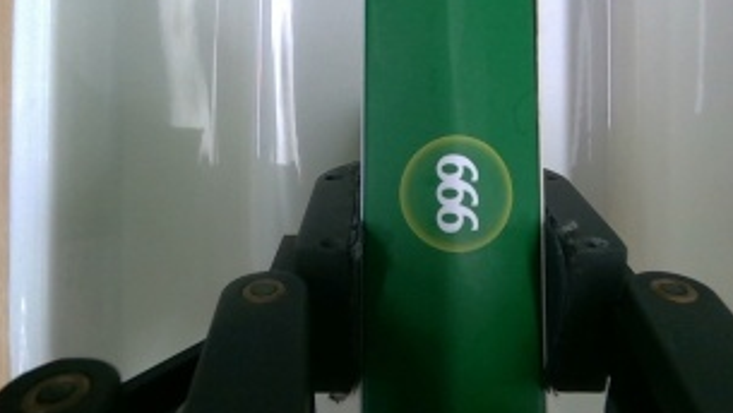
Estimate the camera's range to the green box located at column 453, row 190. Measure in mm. In camera coordinates, the green box located at column 453, row 190 has a depth of 81 mm.
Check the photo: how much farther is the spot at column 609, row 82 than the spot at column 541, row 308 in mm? Depth-wise, the spot at column 609, row 82 exceeds the spot at column 541, row 308 by 134 mm.
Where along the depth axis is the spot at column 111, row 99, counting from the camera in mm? In this image, the depth of the spot at column 111, row 99 is roughly 220 mm.
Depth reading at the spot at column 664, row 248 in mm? The spot at column 664, row 248 appears at a camera distance of 219 mm.
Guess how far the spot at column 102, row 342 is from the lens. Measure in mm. The distance between the lens and the spot at column 102, row 342 is 226 mm.
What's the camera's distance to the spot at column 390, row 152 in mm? The camera sees the spot at column 390, row 152 at a depth of 84 mm.
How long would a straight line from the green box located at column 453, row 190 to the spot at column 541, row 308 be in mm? The green box located at column 453, row 190 and the spot at column 541, row 308 sit about 23 mm from each other.
